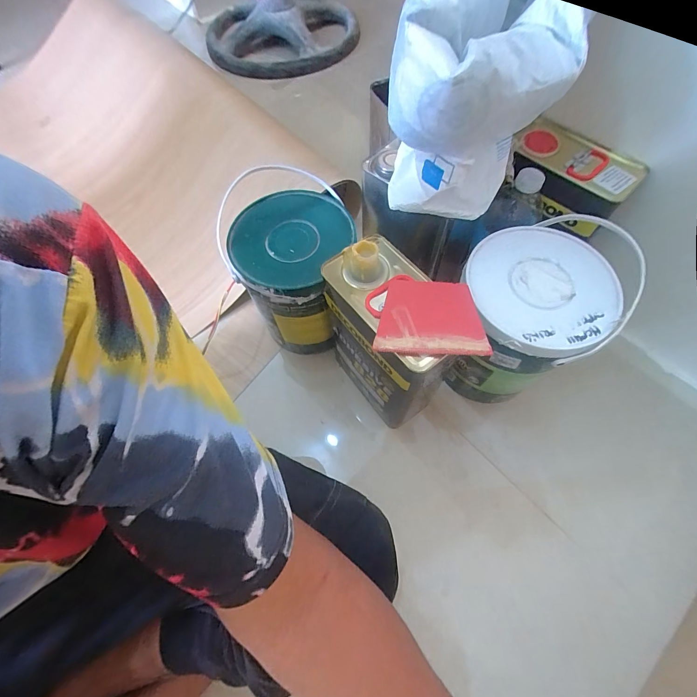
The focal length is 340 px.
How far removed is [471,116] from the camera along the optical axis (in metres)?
0.267

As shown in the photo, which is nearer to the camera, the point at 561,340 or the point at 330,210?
the point at 561,340

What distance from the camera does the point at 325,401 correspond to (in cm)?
56.6

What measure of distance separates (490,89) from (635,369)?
528mm

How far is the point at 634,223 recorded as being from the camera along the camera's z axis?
505 millimetres

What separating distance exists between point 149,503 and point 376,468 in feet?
1.321

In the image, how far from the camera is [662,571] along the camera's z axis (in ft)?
1.466

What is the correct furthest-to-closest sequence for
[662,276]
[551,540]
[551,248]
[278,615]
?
[662,276], [551,540], [551,248], [278,615]

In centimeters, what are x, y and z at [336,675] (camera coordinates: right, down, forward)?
(-0.8, 21.2, 22.2)

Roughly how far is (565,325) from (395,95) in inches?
11.38

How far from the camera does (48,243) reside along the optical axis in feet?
0.402

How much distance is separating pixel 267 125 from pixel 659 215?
2.463 feet

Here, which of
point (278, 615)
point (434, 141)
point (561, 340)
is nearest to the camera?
point (278, 615)

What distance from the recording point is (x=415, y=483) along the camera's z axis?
51.0 cm

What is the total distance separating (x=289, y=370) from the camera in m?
0.595

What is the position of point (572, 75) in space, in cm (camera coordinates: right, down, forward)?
(18.0, -22.0, 27.0)

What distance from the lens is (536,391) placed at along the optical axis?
21.34 inches

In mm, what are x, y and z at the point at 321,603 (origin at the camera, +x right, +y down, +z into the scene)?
(-18, 167, 223)

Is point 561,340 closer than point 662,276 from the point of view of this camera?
Yes

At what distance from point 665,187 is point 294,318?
56.3 centimetres

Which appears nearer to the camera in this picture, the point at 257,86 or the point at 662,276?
the point at 662,276

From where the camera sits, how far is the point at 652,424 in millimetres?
530

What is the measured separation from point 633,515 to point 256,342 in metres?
0.636
